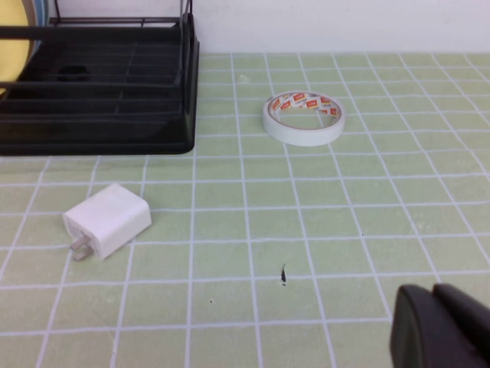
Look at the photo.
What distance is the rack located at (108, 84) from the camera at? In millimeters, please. around 468 mm
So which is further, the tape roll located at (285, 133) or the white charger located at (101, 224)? the tape roll
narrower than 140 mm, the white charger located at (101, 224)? yes
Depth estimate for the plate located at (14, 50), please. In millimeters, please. around 477 mm
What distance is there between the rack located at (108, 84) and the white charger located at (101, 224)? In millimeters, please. around 171 mm
